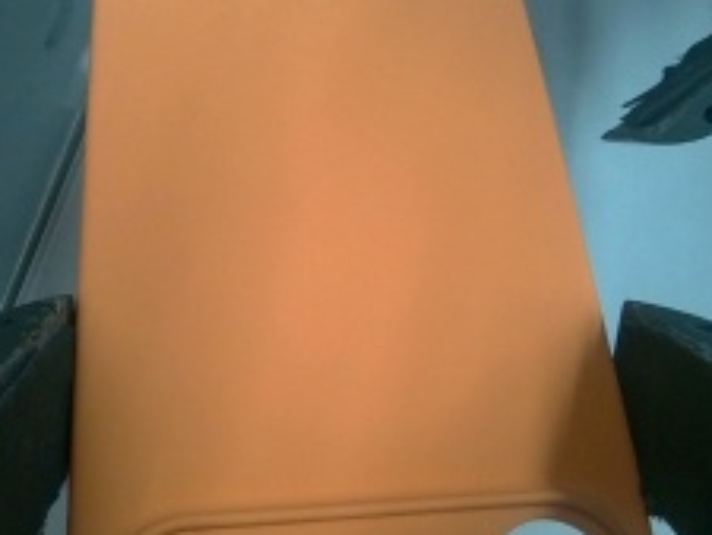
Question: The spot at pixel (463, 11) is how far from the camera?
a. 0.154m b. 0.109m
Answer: b

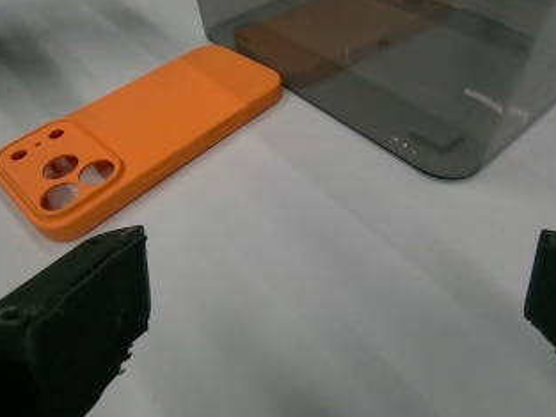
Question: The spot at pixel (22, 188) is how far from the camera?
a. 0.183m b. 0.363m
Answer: a

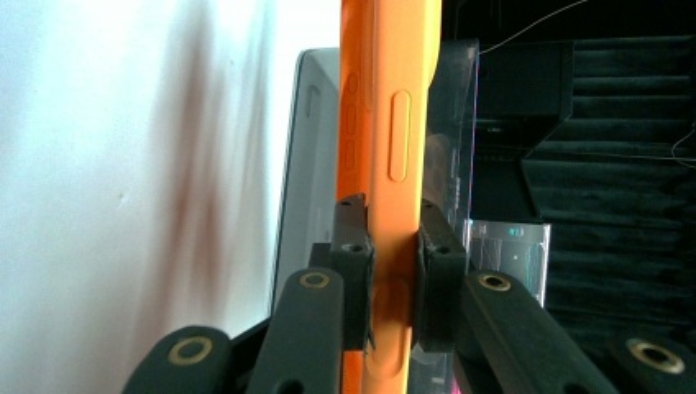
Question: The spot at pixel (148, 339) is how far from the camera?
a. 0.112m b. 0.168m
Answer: a

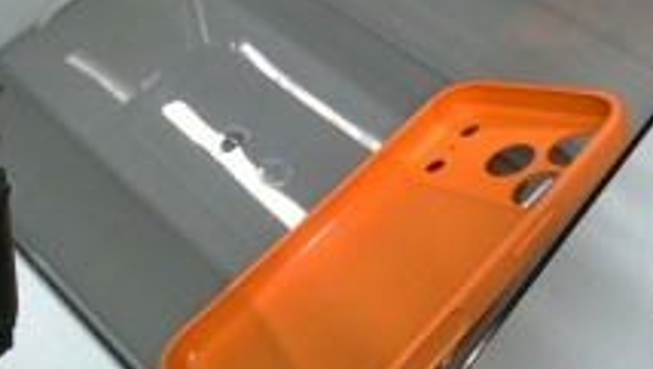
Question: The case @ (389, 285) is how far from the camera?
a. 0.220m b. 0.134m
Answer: a

